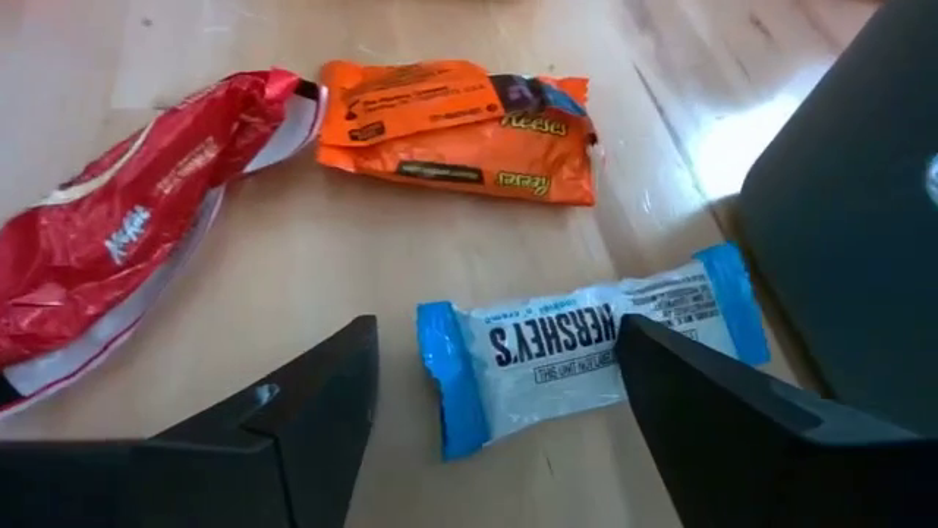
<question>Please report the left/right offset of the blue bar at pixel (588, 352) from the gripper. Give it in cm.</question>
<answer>Right by 1.6 cm.</answer>
